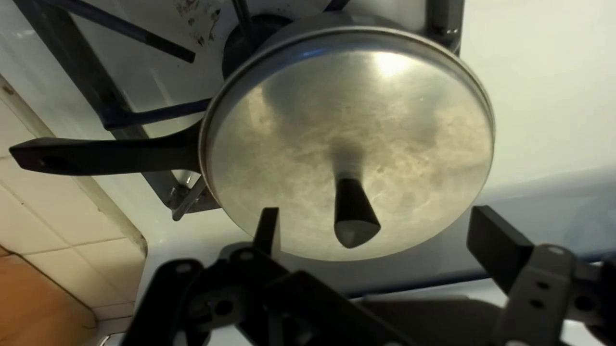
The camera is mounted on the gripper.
**Question:** Perspective aside, which is larger in reality, the black handle at column 356, row 222 or the metal lid at column 356, row 102?
**Answer:** metal lid

**Question:** To place the black handle at column 356, row 222 at the metal lid at column 356, row 102, would a person move it down or up in the picture?
**Answer:** up

